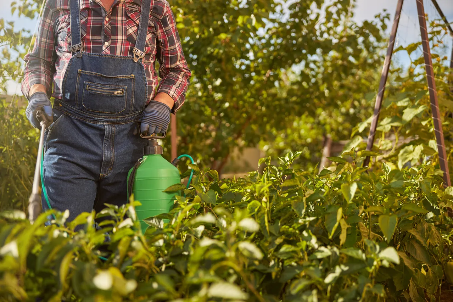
Looking at the gray glove located at [37, 105], how wide is it? (in m) No need to be exact.
Answer:
0.1
In three-dimensional space, how far apart are the spray wand located at [37, 176] and the overall chest pocket located at [105, 93]? (in m) No need to be exact.
Answer:
0.5
Tell me the distance from the viewpoint to the overall chest pocket located at [105, 93]. (in m) No need to be exact.
Answer:
2.5
